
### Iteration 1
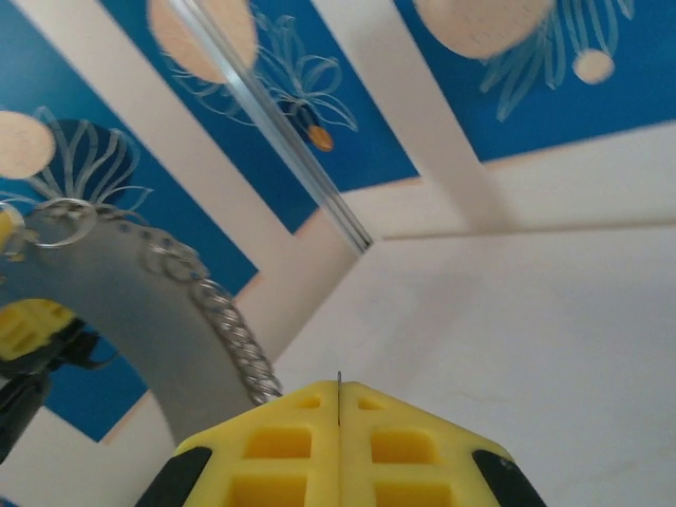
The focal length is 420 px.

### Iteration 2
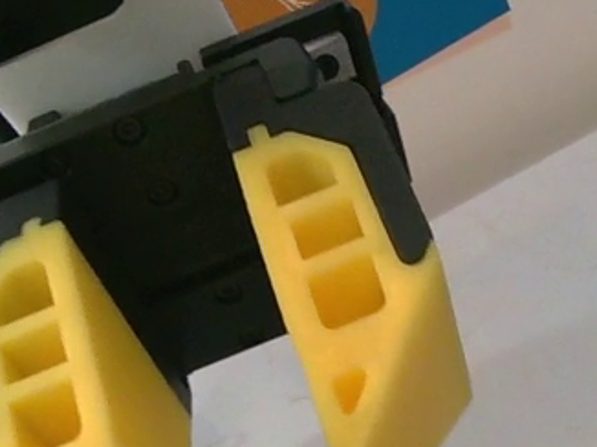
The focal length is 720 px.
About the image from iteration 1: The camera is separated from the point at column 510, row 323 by 0.53 m.
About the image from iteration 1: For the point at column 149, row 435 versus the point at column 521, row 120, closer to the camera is the point at column 521, row 120.

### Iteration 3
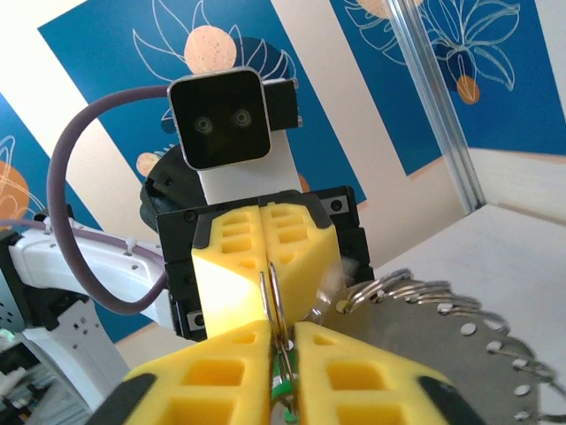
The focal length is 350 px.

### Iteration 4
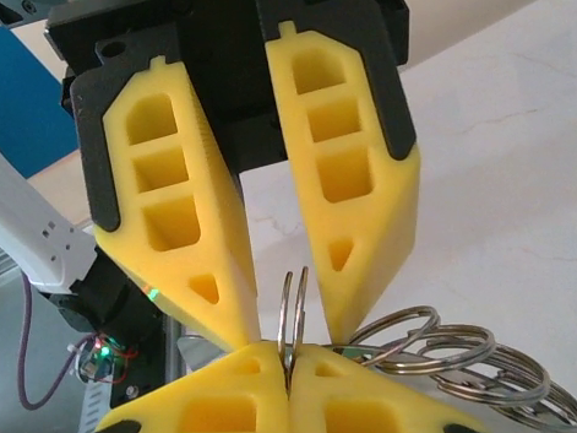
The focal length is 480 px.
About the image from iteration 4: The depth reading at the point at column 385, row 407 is 0.07 m.
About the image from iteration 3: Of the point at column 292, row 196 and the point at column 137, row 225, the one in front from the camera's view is the point at column 292, row 196.
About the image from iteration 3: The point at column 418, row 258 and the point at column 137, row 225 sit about 0.60 m from each other.
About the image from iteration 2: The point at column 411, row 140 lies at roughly 0.78 m from the camera.
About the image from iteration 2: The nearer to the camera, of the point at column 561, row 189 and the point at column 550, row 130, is the point at column 561, row 189.
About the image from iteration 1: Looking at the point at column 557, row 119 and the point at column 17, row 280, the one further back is the point at column 557, row 119.
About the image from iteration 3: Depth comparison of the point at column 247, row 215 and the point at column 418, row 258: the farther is the point at column 418, row 258.
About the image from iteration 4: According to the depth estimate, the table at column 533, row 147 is 0.51 m from the camera.
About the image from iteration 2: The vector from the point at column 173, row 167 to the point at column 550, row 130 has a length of 0.72 m.
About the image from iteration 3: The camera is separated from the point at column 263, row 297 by 0.09 m.
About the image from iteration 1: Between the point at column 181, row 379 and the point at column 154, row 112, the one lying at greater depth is the point at column 154, row 112.
